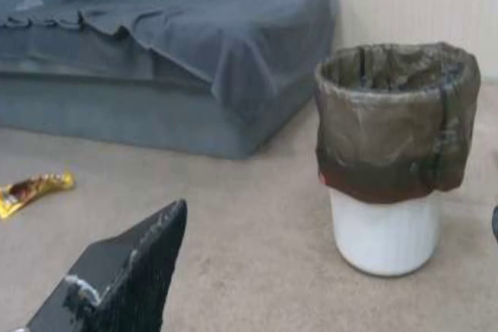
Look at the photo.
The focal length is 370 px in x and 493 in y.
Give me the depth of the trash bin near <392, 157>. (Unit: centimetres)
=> ~55.2 cm
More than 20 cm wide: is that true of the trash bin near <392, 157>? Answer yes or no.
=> yes
